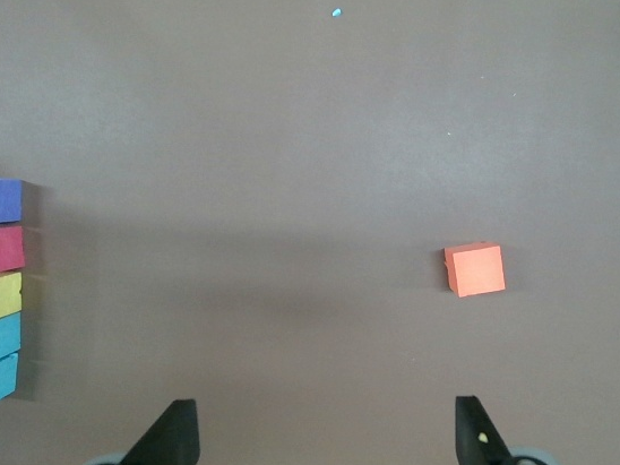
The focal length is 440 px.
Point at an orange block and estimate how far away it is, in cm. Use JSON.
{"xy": [475, 273], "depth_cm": 56.5}
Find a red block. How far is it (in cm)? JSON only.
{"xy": [8, 256], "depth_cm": 60.8}
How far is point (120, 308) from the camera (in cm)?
64.3
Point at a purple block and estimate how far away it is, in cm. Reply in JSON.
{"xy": [6, 188], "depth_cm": 59.7}
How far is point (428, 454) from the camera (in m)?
0.661
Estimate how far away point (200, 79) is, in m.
0.597
